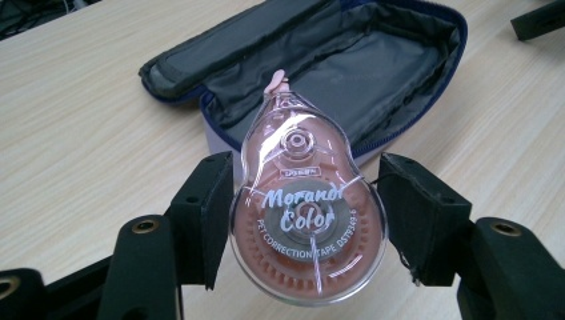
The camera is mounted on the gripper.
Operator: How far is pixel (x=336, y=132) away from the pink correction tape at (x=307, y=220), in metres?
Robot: about 0.030m
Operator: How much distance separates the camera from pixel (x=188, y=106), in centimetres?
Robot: about 26.1cm
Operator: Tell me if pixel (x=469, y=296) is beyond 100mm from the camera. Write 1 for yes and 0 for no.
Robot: 0
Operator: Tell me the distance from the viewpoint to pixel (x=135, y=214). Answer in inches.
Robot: about 8.0in
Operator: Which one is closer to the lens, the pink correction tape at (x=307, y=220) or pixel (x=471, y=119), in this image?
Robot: the pink correction tape at (x=307, y=220)
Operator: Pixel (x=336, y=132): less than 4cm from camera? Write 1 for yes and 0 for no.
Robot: 0
